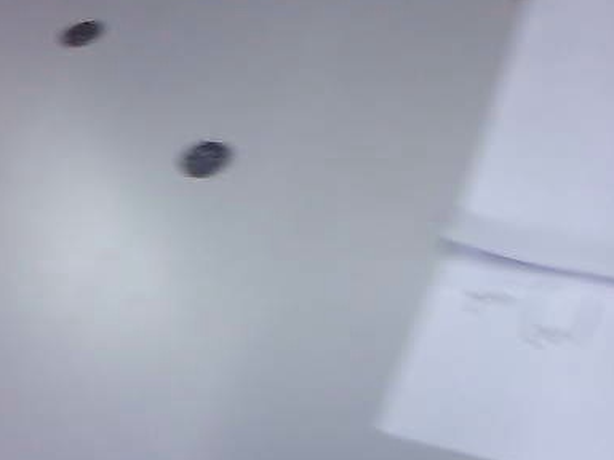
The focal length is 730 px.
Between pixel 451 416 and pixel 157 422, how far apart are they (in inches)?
3.31

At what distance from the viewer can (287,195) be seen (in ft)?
0.845

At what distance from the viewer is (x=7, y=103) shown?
1.104 feet

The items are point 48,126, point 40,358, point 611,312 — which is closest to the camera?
point 611,312

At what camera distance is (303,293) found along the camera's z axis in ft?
0.750

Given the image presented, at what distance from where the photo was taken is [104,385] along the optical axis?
0.225 m

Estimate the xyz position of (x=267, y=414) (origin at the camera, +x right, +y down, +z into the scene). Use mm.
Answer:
(-11, 52, 205)

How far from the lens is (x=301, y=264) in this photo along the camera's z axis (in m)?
0.236

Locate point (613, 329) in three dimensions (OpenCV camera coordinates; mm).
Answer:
(84, 27, 194)

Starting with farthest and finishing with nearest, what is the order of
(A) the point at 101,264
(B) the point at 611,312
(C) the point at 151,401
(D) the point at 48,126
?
(D) the point at 48,126, (A) the point at 101,264, (C) the point at 151,401, (B) the point at 611,312

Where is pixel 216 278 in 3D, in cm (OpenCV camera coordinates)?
(-3.0, 1.6, 24.1)

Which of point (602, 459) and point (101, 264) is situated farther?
point (101, 264)

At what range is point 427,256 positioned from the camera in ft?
0.739

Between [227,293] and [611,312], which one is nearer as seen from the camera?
[611,312]

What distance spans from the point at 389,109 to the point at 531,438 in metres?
0.138

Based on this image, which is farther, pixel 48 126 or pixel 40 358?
pixel 48 126

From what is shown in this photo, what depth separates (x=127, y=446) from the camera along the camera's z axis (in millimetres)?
210

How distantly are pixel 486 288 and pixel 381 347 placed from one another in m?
0.036

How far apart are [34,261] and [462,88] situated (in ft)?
0.552

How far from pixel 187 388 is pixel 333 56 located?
0.508ft

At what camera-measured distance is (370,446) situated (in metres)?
0.191

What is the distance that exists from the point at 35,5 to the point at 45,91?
0.262 ft

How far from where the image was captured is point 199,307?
23.6 cm
